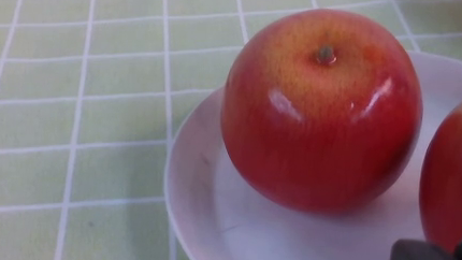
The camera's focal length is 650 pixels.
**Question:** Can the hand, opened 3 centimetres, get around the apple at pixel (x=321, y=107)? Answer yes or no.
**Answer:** No.

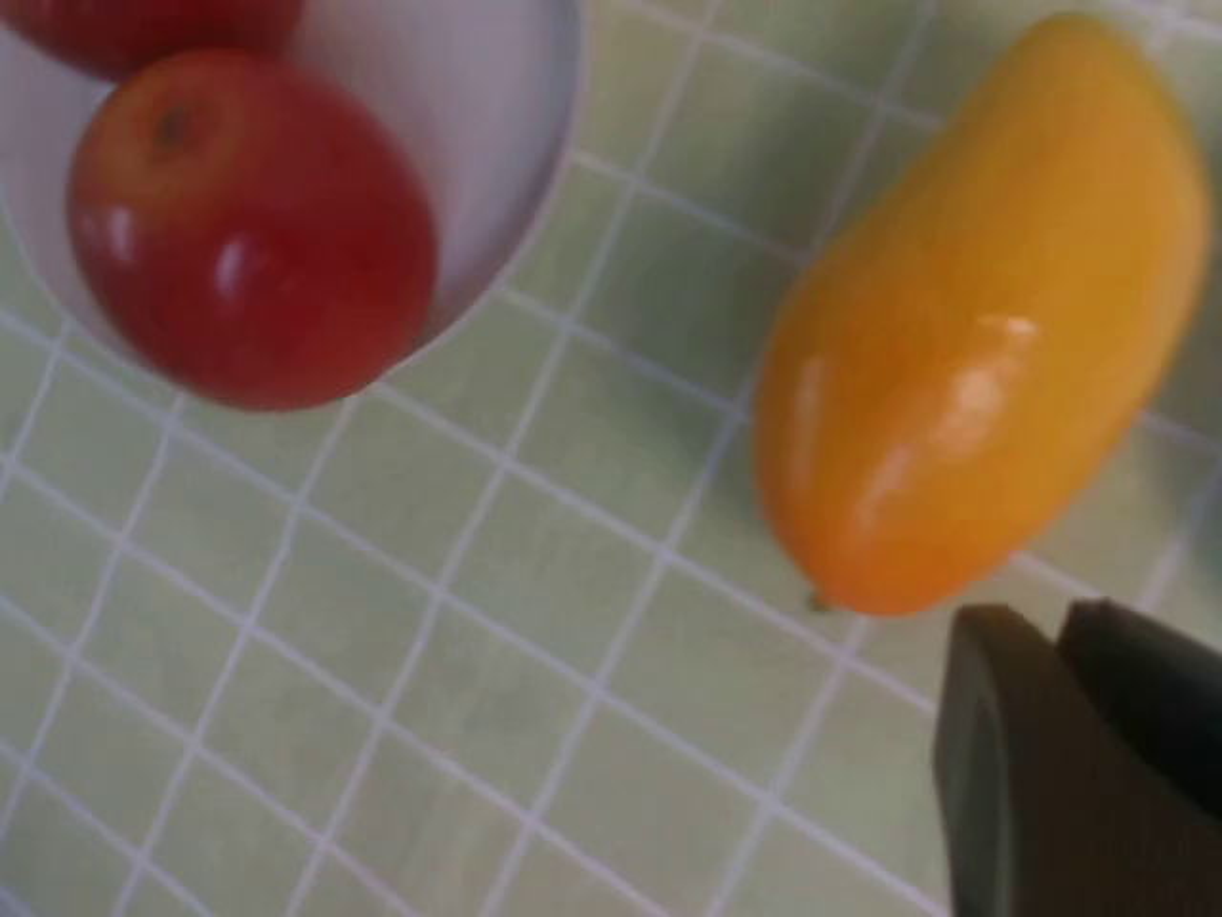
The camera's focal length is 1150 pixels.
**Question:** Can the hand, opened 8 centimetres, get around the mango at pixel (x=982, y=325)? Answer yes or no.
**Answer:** Yes.

